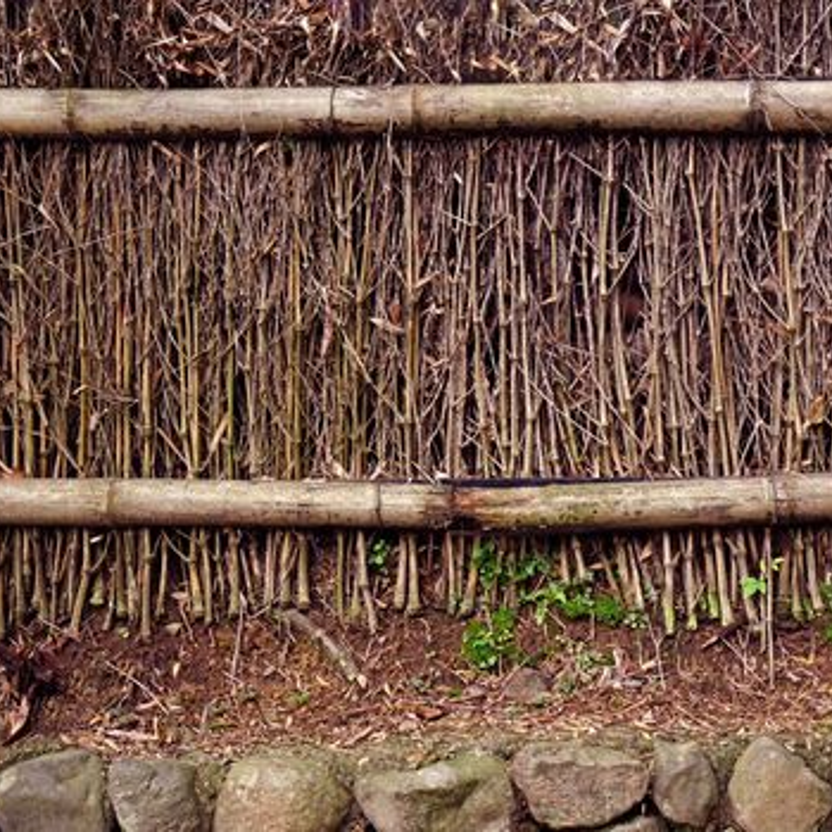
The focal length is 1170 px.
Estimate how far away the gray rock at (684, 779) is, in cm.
326.2
